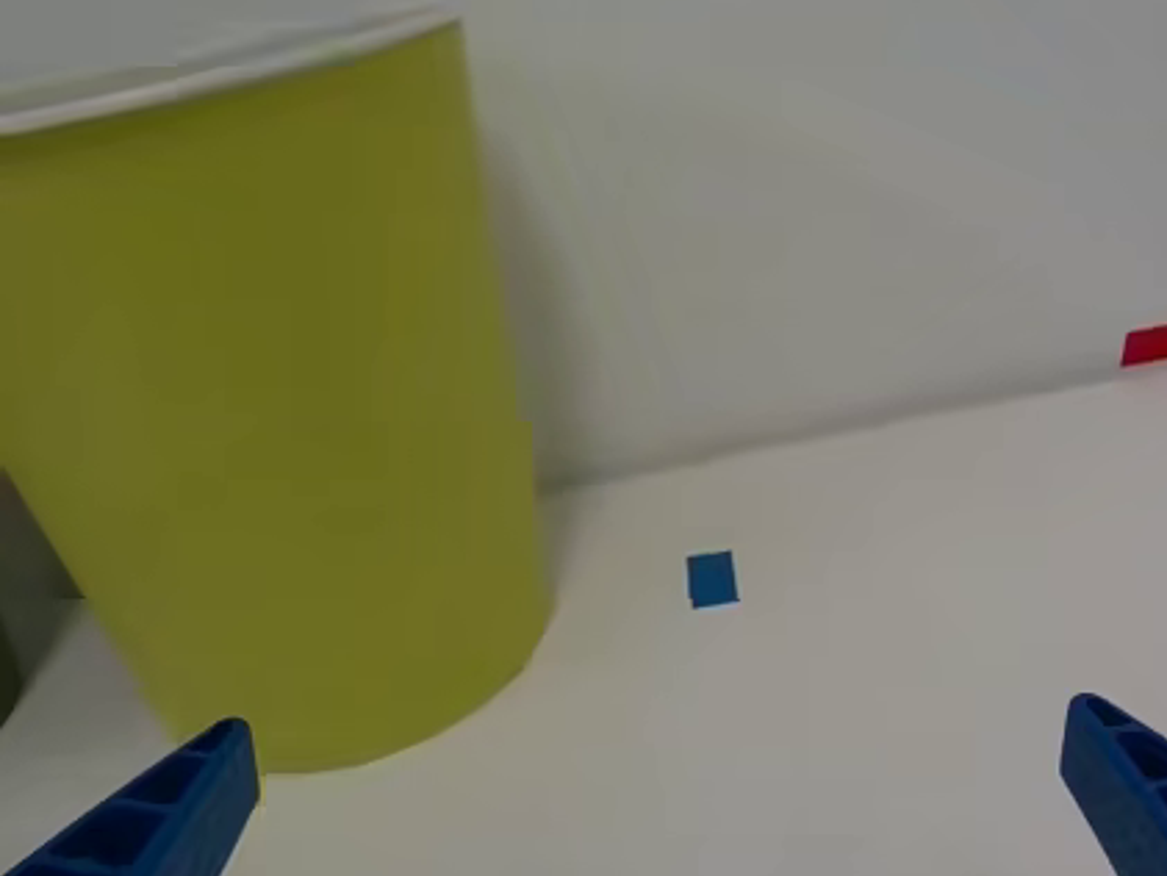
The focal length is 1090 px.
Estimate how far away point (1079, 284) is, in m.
0.515
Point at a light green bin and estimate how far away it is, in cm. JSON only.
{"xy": [261, 395], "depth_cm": 31.1}
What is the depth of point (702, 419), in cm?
53.0
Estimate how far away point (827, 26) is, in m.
0.451
